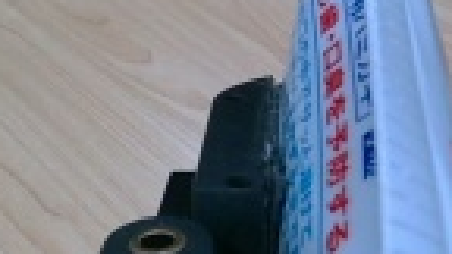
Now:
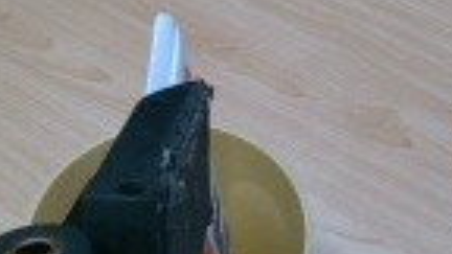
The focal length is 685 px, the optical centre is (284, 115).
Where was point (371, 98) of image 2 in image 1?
out of view
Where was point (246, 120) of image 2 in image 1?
hidden
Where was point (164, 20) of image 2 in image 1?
moved
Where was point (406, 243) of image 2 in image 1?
out of view
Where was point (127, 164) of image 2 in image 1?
on the gripper
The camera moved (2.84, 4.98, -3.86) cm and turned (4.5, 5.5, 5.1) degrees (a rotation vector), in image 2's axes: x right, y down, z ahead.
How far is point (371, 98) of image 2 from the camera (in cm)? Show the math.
In image 1: out of view, so can't triangulate
Depth ≈ 38.5 cm
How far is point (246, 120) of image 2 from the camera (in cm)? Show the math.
In image 1: hidden, so can't triangulate
Depth ≈ 37.1 cm
